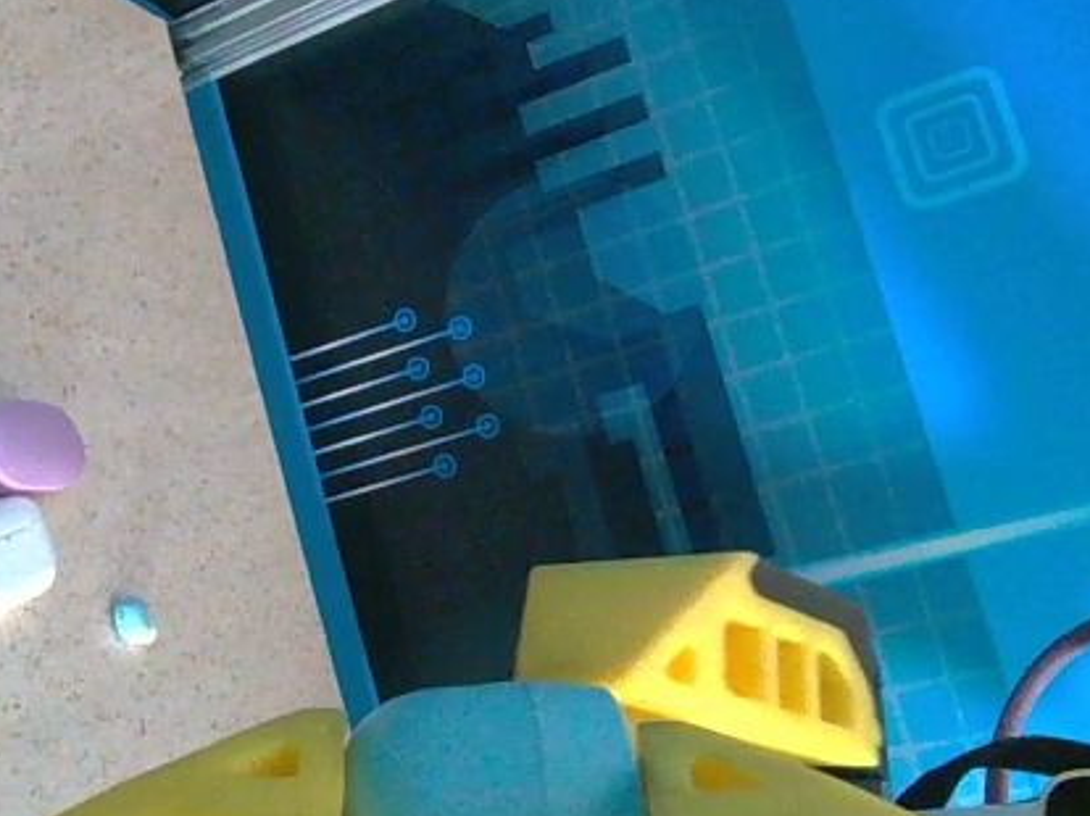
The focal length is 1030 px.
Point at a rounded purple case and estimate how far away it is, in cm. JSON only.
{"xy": [14, 448], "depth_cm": 43.7}
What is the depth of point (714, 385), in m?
0.682
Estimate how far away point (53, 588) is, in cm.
46.7
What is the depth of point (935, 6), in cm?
64.4
